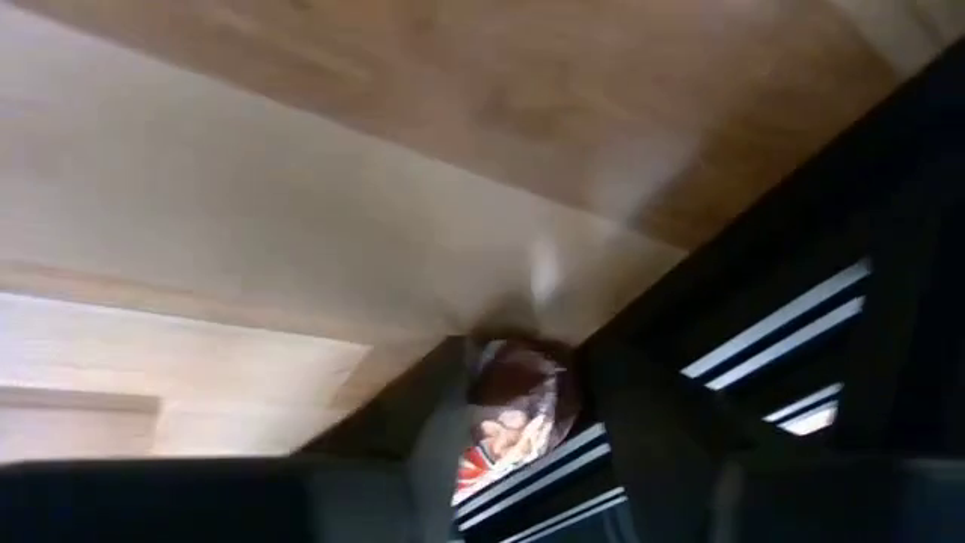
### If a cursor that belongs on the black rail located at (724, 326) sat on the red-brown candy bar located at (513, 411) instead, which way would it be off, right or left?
left

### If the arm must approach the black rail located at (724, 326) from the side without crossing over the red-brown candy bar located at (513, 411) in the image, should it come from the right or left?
right

